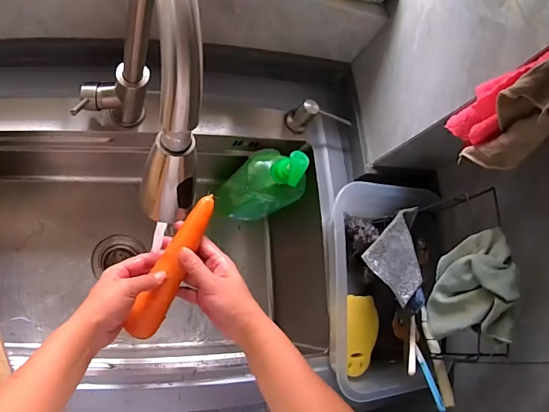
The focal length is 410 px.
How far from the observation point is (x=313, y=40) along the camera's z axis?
674 millimetres

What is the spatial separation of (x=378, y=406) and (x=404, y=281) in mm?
221

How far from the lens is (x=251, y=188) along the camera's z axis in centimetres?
67.4

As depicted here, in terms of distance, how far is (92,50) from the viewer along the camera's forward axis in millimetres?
595

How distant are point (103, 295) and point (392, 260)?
15.86 inches

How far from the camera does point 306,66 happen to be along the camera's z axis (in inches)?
28.61

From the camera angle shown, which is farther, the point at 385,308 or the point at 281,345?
the point at 385,308

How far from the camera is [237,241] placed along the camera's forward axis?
1102mm

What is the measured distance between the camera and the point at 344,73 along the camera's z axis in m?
0.767

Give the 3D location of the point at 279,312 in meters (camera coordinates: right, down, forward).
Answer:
(0.016, 0.215, 0.826)

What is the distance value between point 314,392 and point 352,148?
0.466m

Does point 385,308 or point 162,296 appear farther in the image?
point 385,308

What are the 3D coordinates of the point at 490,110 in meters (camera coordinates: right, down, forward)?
(0.270, -0.108, 0.443)

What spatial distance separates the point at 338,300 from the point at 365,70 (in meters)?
0.408

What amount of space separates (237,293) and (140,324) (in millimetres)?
131

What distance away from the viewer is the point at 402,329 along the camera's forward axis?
2.059 ft

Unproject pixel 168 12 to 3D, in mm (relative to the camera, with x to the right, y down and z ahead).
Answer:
(-61, -123, 235)

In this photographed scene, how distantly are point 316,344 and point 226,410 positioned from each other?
18.9 cm

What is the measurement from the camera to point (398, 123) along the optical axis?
64.3cm

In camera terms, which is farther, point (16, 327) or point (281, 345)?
point (16, 327)

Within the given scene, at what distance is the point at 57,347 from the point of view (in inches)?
13.72
